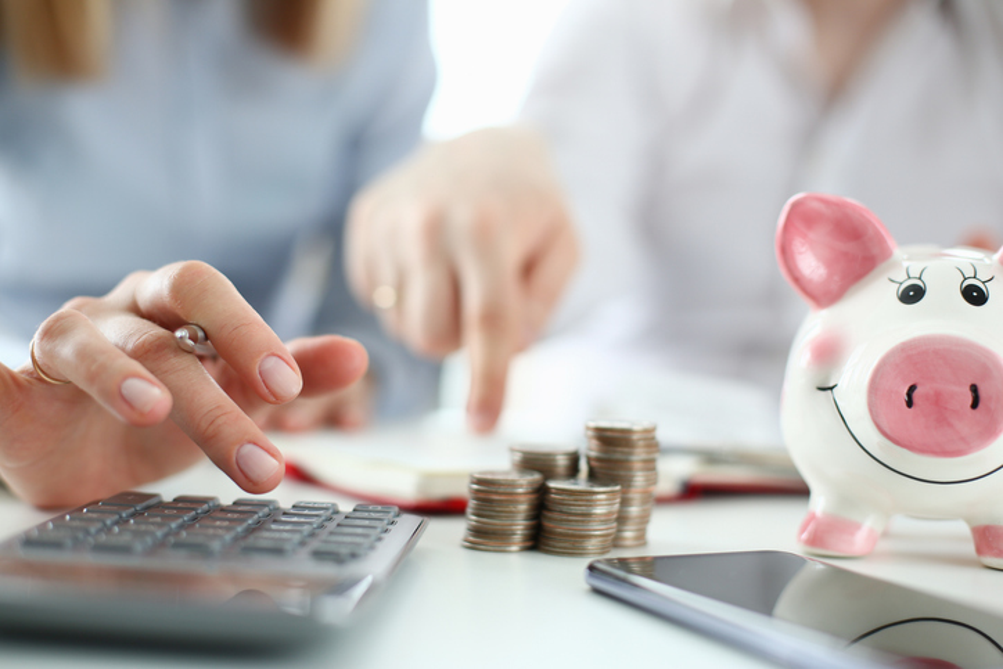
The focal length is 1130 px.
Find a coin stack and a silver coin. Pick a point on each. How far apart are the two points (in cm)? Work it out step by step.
Coin stack: pixel (626, 470), depth ≈ 38.4 cm
Silver coin: pixel (507, 478), depth ≈ 36.9 cm
Difference in the image plane ≈ 4.0 cm
Depth difference = 38.4 − 36.9 = 1.5 cm
Straight-line distance = √(difference in the image plane² + depth difference²) = √(4.0² + 1.5²) = 4.3 cm
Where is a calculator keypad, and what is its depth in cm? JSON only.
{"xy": [214, 528], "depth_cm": 32.4}
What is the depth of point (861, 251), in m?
0.376
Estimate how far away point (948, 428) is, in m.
0.350
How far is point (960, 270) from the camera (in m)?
0.361
